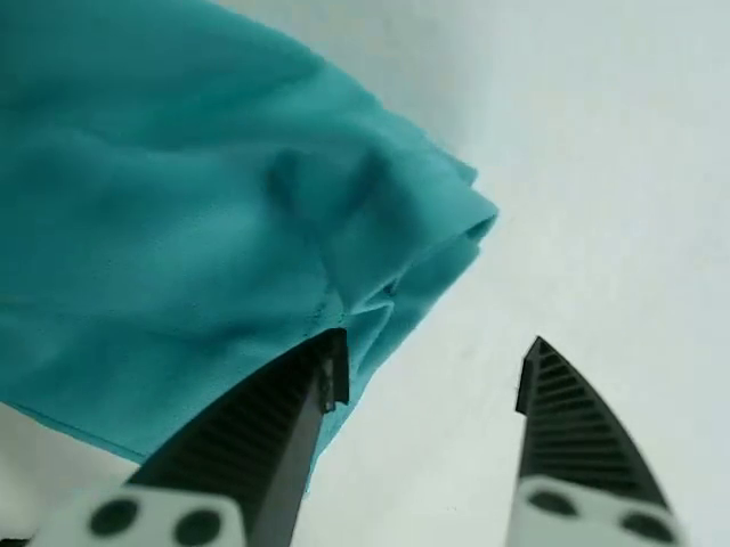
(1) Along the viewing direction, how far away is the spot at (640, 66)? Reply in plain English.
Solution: Measured from the camera, the spot at (640, 66) is 145 millimetres away.
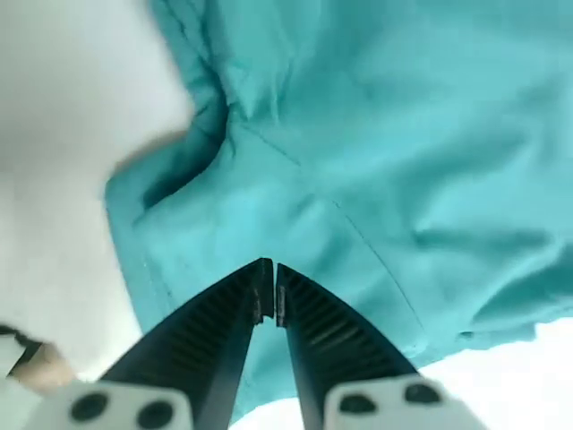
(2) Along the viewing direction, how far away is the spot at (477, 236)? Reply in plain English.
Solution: Measured from the camera, the spot at (477, 236) is 166 millimetres away.
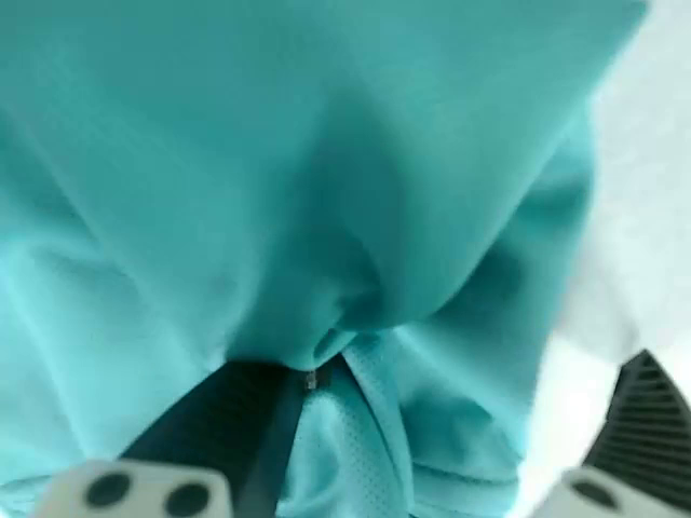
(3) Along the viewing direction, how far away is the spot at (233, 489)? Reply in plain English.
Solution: Measured from the camera, the spot at (233, 489) is 76 millimetres away.
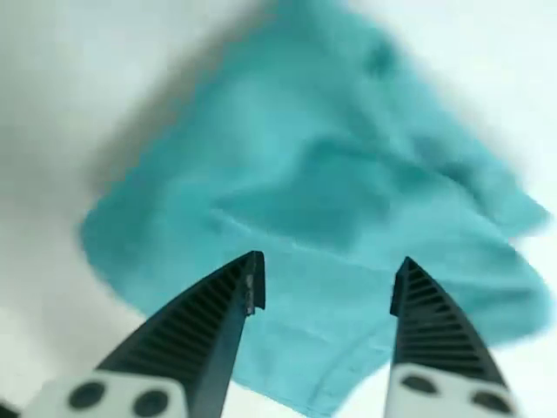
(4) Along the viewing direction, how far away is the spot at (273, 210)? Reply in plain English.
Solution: Measured from the camera, the spot at (273, 210) is 178 millimetres away.
